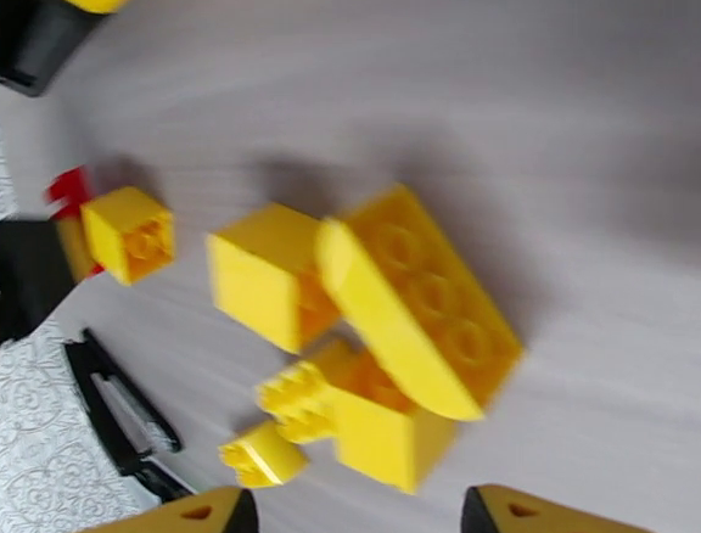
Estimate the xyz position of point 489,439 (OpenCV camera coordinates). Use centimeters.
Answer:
(4.9, 6.2, 17.1)

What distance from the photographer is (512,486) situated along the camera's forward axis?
174 millimetres

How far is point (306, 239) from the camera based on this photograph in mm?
167

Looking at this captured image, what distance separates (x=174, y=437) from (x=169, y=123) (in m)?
0.27

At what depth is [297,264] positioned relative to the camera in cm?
15.4

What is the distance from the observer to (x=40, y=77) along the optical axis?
0.23m

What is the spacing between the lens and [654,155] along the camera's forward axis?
3.95 inches

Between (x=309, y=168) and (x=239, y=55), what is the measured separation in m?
0.05

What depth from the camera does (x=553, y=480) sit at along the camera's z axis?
0.525 feet

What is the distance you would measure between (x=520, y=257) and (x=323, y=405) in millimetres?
96

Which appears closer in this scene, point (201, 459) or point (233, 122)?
point (233, 122)

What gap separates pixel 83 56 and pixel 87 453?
2.050ft

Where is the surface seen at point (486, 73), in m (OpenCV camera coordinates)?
(0.034, -0.048, 0.119)

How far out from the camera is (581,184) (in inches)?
4.56

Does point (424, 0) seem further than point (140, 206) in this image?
No

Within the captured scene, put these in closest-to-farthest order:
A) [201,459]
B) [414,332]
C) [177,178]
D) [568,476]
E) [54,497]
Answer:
[414,332] < [568,476] < [177,178] < [201,459] < [54,497]

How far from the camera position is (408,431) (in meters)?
0.15

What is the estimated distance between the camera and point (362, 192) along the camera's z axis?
16.1 centimetres

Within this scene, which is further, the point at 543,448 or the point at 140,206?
the point at 140,206

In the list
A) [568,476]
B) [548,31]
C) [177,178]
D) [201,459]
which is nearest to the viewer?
[548,31]

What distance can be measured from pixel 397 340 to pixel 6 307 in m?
0.21

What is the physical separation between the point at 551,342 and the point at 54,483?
755 mm

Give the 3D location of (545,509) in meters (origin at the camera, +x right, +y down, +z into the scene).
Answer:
(0.033, 0.041, 0.075)
